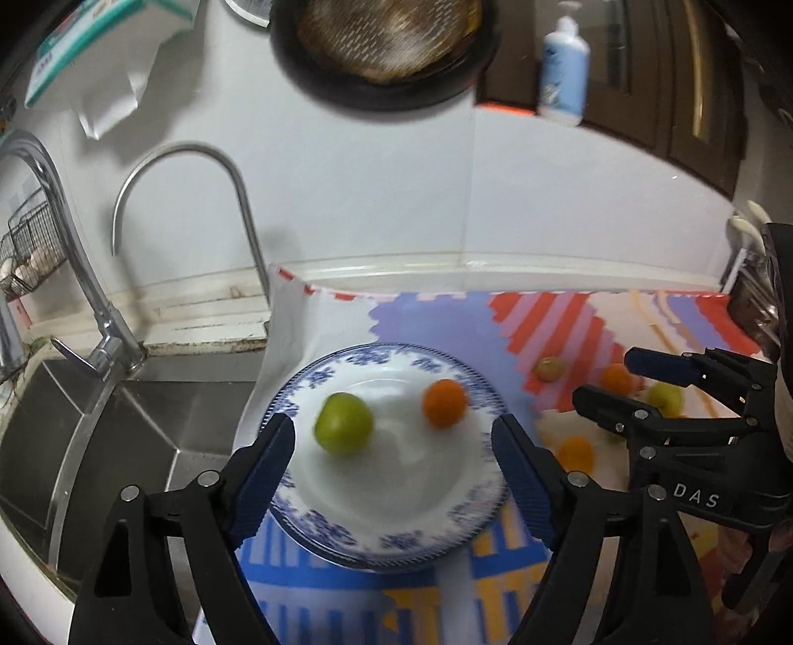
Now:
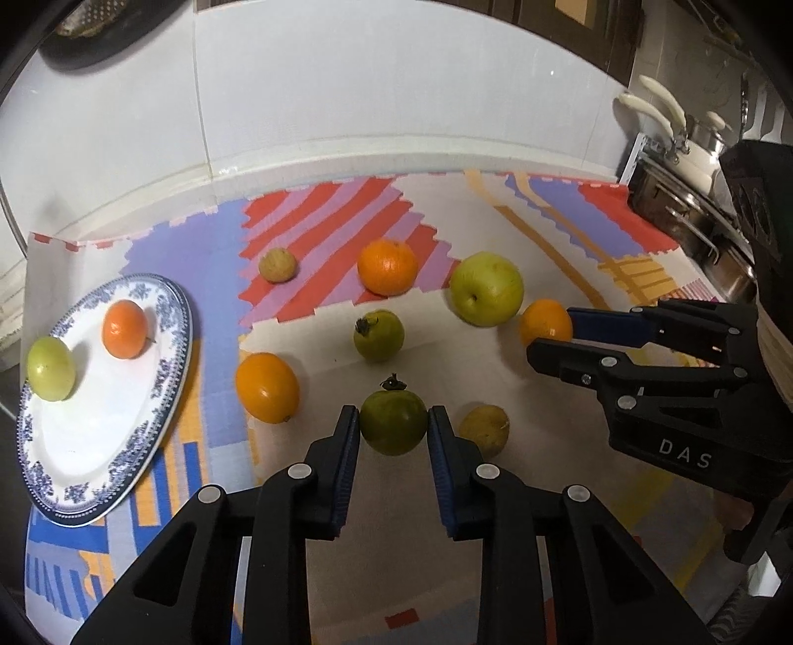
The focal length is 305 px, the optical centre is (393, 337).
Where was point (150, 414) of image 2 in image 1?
[493, 474]
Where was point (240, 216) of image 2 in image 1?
[487, 309]
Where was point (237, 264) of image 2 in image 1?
[507, 357]
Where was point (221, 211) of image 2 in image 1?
[468, 299]
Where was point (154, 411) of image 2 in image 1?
[496, 472]
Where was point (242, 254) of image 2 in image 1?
[508, 349]
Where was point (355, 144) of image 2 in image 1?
[568, 263]
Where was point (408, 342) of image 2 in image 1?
hidden
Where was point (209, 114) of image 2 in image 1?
[473, 212]
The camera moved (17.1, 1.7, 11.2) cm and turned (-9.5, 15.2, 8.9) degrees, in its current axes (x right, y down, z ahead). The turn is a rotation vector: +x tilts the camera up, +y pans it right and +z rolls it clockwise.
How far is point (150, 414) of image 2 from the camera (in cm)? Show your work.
Match in image 1: (493, 474)
Lens distortion: too large to triangulate
Depth: about 13.2 cm
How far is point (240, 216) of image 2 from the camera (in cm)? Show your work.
Match in image 1: (487, 309)
Lens distortion: too large to triangulate
Depth: about 27.8 cm
